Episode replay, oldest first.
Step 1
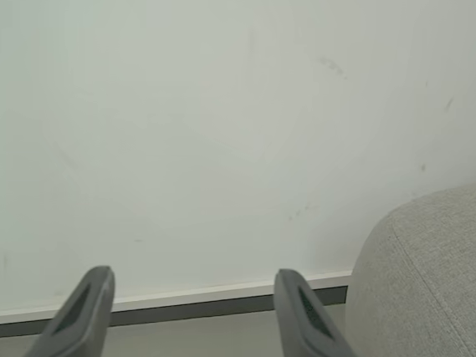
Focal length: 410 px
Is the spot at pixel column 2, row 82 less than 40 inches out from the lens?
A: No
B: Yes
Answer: B
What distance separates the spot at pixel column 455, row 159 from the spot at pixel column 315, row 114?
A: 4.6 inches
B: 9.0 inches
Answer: B
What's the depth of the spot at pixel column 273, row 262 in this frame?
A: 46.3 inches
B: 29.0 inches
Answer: B
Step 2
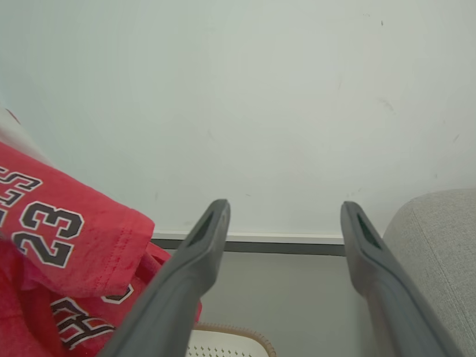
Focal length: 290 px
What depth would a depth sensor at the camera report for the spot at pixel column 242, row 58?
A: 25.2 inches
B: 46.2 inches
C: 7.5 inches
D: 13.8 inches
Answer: A
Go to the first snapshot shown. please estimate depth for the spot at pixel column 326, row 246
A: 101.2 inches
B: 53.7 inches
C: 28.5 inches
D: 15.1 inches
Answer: C
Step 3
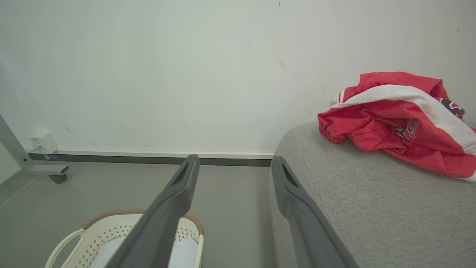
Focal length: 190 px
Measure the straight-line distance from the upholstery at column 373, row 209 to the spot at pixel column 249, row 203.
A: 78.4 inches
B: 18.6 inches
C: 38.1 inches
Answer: B
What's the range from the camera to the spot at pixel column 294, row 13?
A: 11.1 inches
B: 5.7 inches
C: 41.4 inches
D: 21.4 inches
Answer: D
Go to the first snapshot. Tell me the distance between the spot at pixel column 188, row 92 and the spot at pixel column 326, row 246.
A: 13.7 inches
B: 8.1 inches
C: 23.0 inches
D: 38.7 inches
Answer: A
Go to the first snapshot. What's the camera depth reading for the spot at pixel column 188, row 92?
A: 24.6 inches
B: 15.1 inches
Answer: A
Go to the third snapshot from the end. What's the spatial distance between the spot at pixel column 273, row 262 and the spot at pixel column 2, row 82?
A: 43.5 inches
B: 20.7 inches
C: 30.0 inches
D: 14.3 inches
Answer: B
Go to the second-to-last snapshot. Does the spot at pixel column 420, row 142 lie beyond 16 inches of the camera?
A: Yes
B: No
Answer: A
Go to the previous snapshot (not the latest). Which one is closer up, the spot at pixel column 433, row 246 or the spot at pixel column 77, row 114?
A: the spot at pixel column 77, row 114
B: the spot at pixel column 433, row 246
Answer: B
